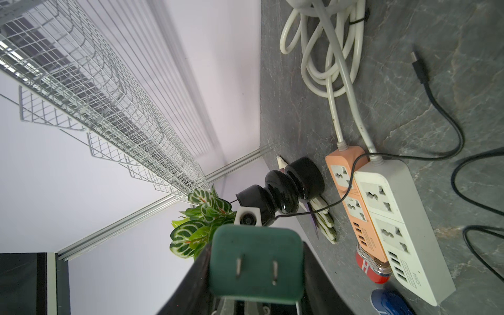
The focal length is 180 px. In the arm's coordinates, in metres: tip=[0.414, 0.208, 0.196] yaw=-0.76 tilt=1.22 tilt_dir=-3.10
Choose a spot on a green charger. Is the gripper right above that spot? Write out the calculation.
Green charger: pixel (256, 245)
Where the gripper would land: (483, 110)
Error right in the picture ~ -0.005 m
Error up in the picture ~ 0.023 m (as if seen from straight overhead; perspective puts the point's pixel below the landing spot)
Picture right, in the arm's axes = (cos(yaw), sin(yaw)) = (cos(-0.76), sin(-0.76)) = (0.725, -0.689)
Picture up, in the arm's axes = (-sin(yaw), cos(yaw)) = (0.689, 0.725)
Move = error right * picture right + error up * picture up = -0.005 * (0.725, -0.689) + 0.023 * (0.689, 0.725) = (0.012, 0.020) m
Target = tip + move = (0.414, 0.208) + (0.012, 0.020) = (0.426, 0.228) m
Distance to move = sqrt(0.012**2 + 0.020**2) = 0.023 m
Lined up (within 0.02 m)? 0.023 >= 0.02, so no
